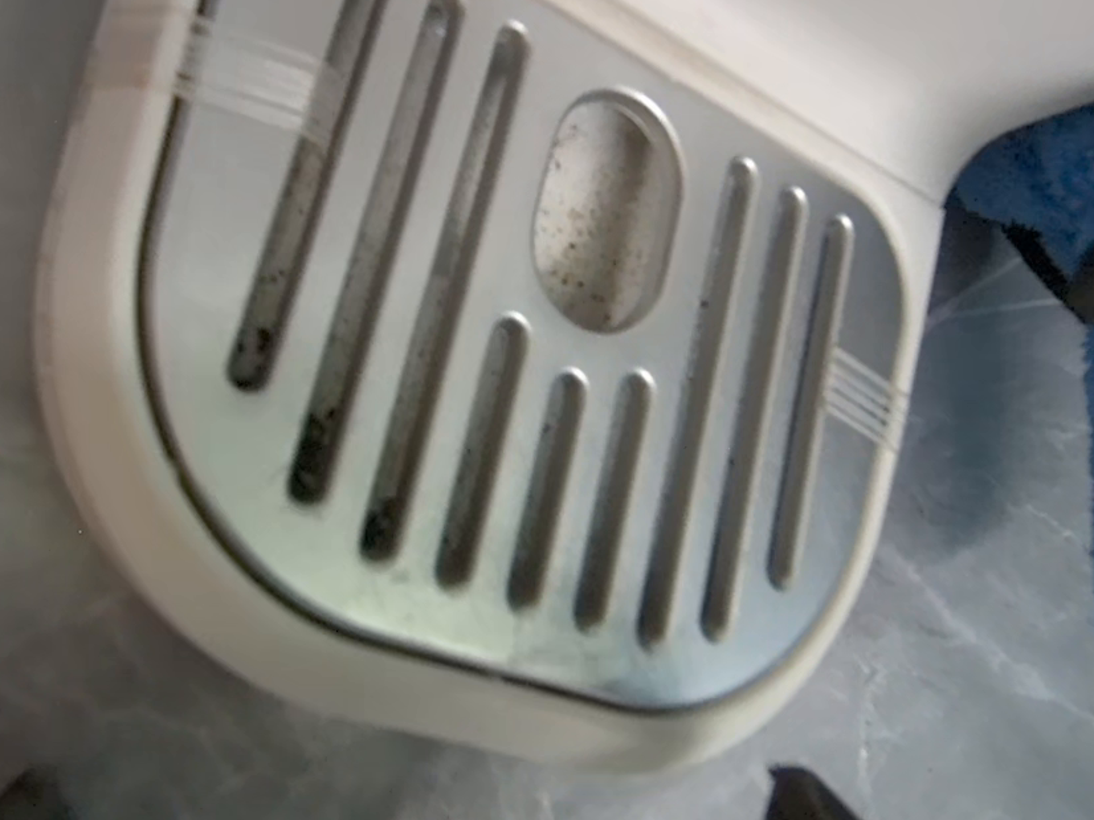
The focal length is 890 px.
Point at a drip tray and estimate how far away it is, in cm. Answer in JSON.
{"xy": [523, 313], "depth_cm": 10.3}
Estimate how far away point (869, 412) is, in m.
0.123
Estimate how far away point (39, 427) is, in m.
0.101
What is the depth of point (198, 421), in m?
0.087
